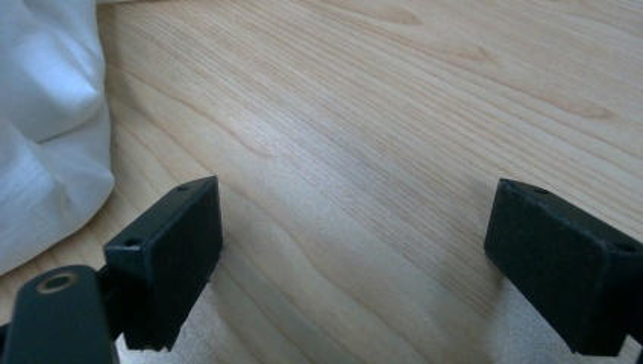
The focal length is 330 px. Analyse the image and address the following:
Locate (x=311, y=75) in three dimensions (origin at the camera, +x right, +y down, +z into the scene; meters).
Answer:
(-0.004, -0.043, 0.134)

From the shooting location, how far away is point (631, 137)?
0.120 meters

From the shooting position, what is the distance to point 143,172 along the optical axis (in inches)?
4.47

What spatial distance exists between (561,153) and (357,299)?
90mm

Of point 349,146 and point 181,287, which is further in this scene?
point 349,146

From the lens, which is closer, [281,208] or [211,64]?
[281,208]

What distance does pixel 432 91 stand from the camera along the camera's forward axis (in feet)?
0.426

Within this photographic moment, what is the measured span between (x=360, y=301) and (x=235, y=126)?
0.246ft

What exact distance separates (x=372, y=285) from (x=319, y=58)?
9.4cm

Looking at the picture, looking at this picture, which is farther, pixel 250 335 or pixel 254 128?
pixel 254 128

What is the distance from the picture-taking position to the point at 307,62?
5.39 inches

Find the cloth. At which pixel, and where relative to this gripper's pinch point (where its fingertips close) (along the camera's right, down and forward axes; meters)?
(46,112), offset (-0.092, -0.027, -0.013)

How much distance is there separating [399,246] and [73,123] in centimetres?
11.0

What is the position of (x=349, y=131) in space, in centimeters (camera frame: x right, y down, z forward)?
(1.0, -1.9, 12.1)

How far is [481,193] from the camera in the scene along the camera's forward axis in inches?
4.32

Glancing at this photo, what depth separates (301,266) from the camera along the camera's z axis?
0.324ft

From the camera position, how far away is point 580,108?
12.6cm

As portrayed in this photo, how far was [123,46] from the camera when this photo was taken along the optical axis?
14.3 cm
